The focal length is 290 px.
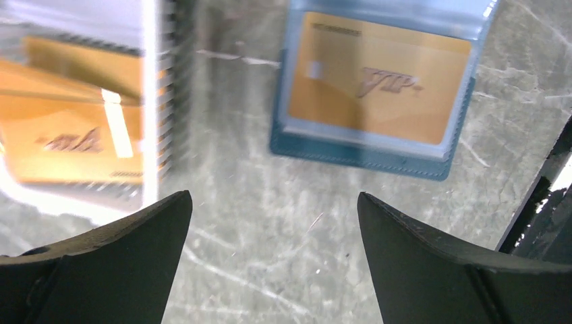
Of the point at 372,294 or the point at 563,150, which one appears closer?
the point at 563,150

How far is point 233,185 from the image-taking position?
0.681 ft

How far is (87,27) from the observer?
0.157 m

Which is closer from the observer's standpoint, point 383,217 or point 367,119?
point 383,217

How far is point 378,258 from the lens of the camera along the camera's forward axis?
11.6 centimetres

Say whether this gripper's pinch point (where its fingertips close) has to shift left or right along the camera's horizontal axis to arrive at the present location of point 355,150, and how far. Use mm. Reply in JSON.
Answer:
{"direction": "right", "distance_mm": 45}

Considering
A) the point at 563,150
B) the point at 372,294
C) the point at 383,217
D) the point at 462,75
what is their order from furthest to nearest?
the point at 372,294, the point at 563,150, the point at 462,75, the point at 383,217

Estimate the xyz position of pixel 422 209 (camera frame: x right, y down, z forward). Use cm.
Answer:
(9.4, 3.1, 19.8)

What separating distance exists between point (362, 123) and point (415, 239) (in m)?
0.083

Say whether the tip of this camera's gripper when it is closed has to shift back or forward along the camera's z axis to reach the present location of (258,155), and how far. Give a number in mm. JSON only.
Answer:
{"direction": "forward", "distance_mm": 47}

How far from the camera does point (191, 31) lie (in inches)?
6.68

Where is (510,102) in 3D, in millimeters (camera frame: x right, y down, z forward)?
(129, -35, 165)

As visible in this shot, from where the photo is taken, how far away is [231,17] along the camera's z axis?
6.46 inches

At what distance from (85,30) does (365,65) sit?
0.154m

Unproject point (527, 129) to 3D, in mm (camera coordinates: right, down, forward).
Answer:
(143, -20, 170)

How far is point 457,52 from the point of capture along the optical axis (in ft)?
0.477

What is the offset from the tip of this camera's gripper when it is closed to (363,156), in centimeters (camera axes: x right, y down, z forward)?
(5.0, -2.1, 1.3)

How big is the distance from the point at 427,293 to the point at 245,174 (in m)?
0.145

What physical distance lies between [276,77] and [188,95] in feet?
0.191

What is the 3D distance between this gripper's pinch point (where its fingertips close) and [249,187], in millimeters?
61

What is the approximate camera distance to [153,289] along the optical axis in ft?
0.351

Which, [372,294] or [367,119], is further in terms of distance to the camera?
[372,294]

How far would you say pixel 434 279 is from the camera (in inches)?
2.88

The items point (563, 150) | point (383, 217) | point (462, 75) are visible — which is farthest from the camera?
point (563, 150)

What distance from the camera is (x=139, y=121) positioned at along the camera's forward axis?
0.174m

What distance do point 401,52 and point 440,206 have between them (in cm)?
10.8

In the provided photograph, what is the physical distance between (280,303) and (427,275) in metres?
0.199
